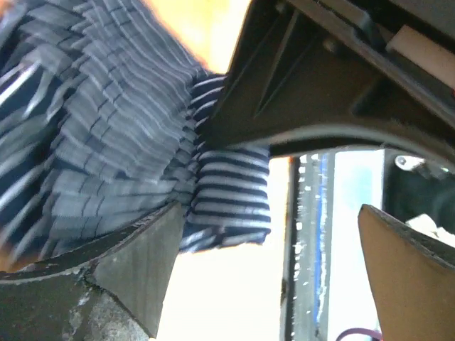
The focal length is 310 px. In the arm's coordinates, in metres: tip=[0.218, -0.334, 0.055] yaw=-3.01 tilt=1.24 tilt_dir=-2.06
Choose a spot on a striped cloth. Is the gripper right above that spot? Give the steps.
Striped cloth: pixel (92, 94)
Spot straight below the gripper: (249, 207)
Gap right in the image: about -0.068 m
Gap up in the image: about 0.045 m
Image right, in the arm's axes = (cos(yaw), sin(yaw)) = (cos(-3.01), sin(-3.01)) = (-0.991, -0.131)
Image up, in the arm's axes = (-sin(yaw), cos(yaw)) = (0.131, -0.991)
Move = gap right * image right + gap up * image up = -0.068 * (-0.991, -0.131) + 0.045 * (0.131, -0.991) = (0.073, -0.036) m
Target = tip + move = (0.218, -0.334) + (0.073, -0.036) = (0.291, -0.370) m
Length of the move = sqrt(0.073^2 + (-0.036)^2) = 0.081 m
Lined up (within 0.02 m)? 0.081 >= 0.02, so no
